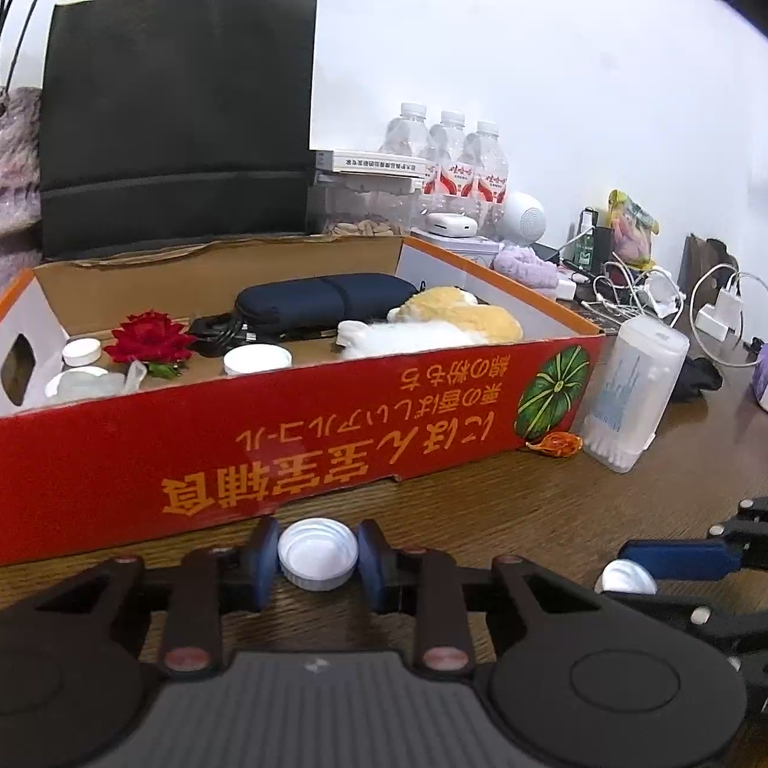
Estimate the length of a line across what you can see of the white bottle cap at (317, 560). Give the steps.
True size ≈ 2.7 cm
Edges: (317, 517), (317, 591)
Apparent size = 591 - 517 = 74 px
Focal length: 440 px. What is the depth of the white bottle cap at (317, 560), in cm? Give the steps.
Depth = focal length · true size / apparent size = 440 · 2.7 / 74 = 16.1 cm
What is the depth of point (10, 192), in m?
0.279
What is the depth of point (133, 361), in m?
0.256
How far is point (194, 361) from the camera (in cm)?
28.9
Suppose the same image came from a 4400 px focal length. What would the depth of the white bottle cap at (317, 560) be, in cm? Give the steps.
Depth = focal length · true size / apparent size = 4400 · 2.7 / 74 = 160.5 cm
